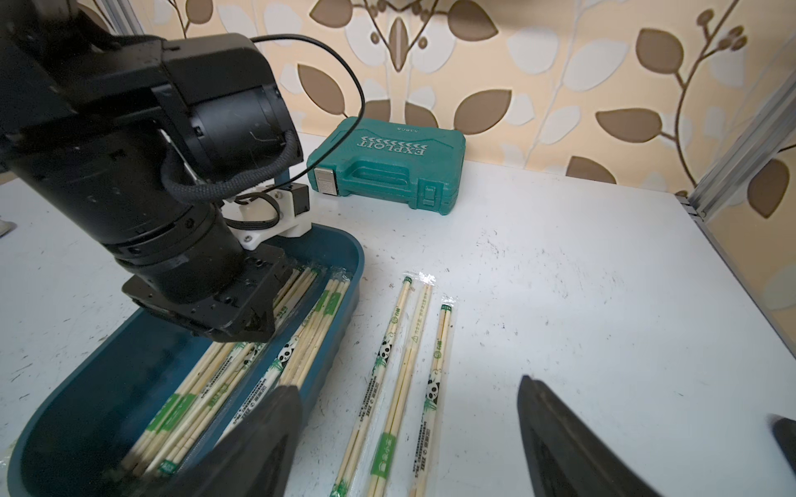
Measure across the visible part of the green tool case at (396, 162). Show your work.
True size: about 21.3 cm
Endpoints: (333, 151), (460, 174)
Apparent size = sqrt((460 - 333)^2 + (174 - 151)^2) = 129 px
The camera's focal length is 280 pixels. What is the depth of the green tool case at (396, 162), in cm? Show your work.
Distance from the camera = focal length * true size / apparent size = 280 * 21.3 / 129 = 46.2 cm
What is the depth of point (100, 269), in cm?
34.9
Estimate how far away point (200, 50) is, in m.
0.136
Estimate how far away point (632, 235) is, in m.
0.431
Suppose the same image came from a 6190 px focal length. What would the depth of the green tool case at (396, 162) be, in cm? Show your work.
Distance from the camera = focal length * true size / apparent size = 6190 * 21.3 / 129 = 1022.1 cm
